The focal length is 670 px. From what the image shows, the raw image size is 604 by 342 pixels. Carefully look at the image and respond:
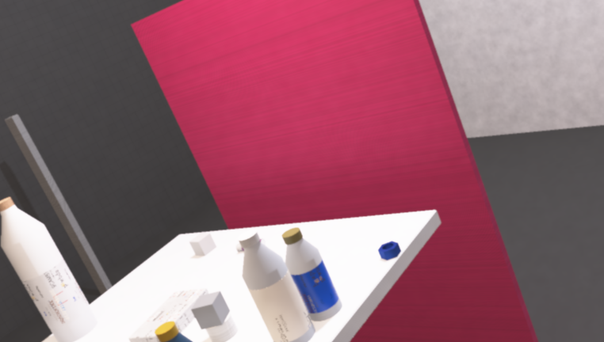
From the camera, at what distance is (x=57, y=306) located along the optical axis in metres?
1.30

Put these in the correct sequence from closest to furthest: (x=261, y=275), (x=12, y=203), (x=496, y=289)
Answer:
1. (x=261, y=275)
2. (x=12, y=203)
3. (x=496, y=289)

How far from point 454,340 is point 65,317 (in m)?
0.88

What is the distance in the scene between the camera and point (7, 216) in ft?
4.18

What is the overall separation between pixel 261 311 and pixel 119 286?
2.201 feet

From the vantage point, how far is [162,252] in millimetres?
1632

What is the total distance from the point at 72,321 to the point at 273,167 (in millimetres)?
593

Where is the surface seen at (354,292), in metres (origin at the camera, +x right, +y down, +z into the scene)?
(0.084, 0.193, 1.059)

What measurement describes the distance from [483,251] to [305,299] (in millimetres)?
554

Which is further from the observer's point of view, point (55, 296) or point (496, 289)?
point (496, 289)

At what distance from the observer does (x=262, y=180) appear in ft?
5.54

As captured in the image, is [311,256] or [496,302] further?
[496,302]

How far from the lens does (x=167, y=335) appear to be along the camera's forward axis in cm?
88.5

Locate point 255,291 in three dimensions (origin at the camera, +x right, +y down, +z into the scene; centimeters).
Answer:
(-6.6, 17.3, 94.9)

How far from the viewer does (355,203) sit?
155.0cm

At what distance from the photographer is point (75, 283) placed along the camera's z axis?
1344mm

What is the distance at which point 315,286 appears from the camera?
998mm
